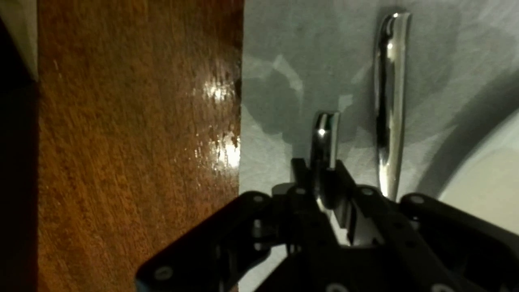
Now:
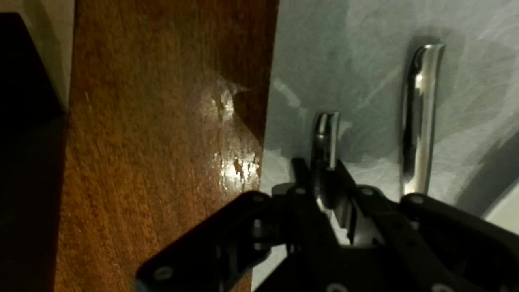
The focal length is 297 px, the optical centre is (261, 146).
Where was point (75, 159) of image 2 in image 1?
[49, 131]
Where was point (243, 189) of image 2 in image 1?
[219, 158]
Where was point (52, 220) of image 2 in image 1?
[29, 192]
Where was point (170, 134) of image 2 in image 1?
[144, 104]
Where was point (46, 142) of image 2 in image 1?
[16, 112]
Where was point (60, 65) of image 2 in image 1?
[26, 32]
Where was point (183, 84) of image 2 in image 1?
[154, 51]
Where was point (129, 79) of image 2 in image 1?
[99, 46]
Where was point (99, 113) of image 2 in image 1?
[70, 82]
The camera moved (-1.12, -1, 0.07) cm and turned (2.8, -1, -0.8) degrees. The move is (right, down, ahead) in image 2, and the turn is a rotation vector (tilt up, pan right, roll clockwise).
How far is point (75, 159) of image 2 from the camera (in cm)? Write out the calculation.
Same point in image 1: (49, 131)
Lens distortion: small
Corrected for the turn = (49, 131) rotated by (-2.8, 1, 0.8) degrees = (57, 143)
Shift in x = 57 - 75 = -18 px
Pixels from centre = 57 - 261 = -204 px
Depth = (focal length * move right - pixels from centre * move ahead) / shift = (297 * (-1.12) - (-204) * 0.07) / (-18) = (-332.64 - (-14.28)) / (-18) = -318.36 / (-18) = 17.7 cm
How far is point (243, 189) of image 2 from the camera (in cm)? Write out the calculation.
Same point in image 1: (219, 158)
Lens distortion: small
Corrected for the turn = (219, 158) rotated by (-2.8, 1, 0.8) degrees = (224, 172)
Shift in x = 224 - 243 = -19 px
Pixels from centre = 224 - 261 = -37 px
Depth = (focal length * move right - pixels from centre * move ahead) / shift = (297 * (-1.12) - (-37) * 0.07) / (-19) = (-332.64 - (-2.59)) / (-19) = -330.05 / (-19) = 17.4 cm
